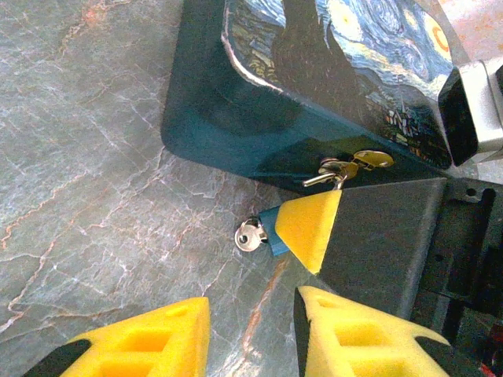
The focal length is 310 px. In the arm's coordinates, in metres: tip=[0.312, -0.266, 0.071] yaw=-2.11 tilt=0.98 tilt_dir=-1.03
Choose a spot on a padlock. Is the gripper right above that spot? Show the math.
Padlock: pixel (272, 234)
Going straight down, the gripper lands at: (178, 305)
Gap right in the image ≈ 0.043 m
Gap up in the image ≈ 0.035 m
Image right, in the arm's axes = (cos(yaw), sin(yaw)) = (cos(-2.11), sin(-2.11)) = (-0.513, -0.858)
Image up, in the arm's axes = (-sin(yaw), cos(yaw)) = (0.858, -0.513)
Move = gap right · image right + gap up · image up = 0.043 · (-0.513, -0.858) + 0.035 · (0.858, -0.513) = (0.008, -0.055) m
New position = tip + move = (0.312, -0.266) + (0.008, -0.055) = (0.320, -0.321) m
Length of the move = √(0.008² + (-0.055)²) = 0.056 m
Lined up (within 0.02 m)? 0.056 ≥ 0.02, so no
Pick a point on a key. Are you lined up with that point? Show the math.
Key: pixel (330, 167)
Going straight down, the gripper lands at: (178, 305)
Gap right in the image ≈ 0.053 m
Gap up in the image ≈ 0.063 m
Image right, in the arm's axes = (cos(yaw), sin(yaw)) = (cos(-2.11), sin(-2.11)) = (-0.513, -0.858)
Image up, in the arm's axes = (-sin(yaw), cos(yaw)) = (0.858, -0.513)
Move = gap right · image right + gap up · image up = 0.053 · (-0.513, -0.858) + 0.063 · (0.858, -0.513) = (0.027, -0.078) m
New position = tip + move = (0.312, -0.266) + (0.027, -0.078) = (0.339, -0.344) m
Length of the move = √(0.027² + (-0.078)²) = 0.083 m
Lined up (within 0.02 m)? 0.083 ≥ 0.02, so no
